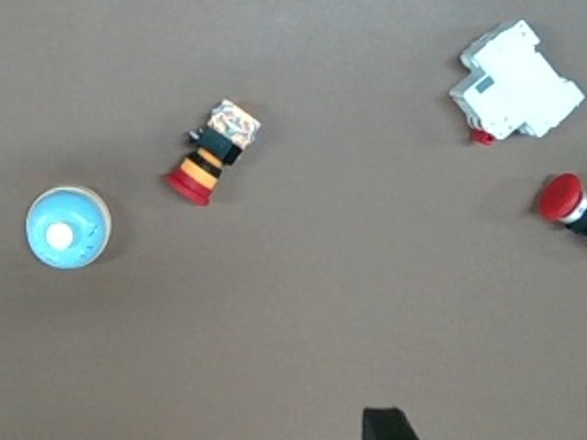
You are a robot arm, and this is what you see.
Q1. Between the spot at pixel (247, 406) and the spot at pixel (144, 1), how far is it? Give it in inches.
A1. 12.9

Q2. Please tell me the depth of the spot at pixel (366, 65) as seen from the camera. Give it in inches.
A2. 23.3

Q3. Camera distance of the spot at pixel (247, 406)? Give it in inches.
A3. 25.1

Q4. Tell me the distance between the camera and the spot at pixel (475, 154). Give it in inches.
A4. 24.1

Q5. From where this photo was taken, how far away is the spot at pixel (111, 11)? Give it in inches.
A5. 22.2

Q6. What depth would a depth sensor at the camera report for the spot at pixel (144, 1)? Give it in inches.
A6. 22.2

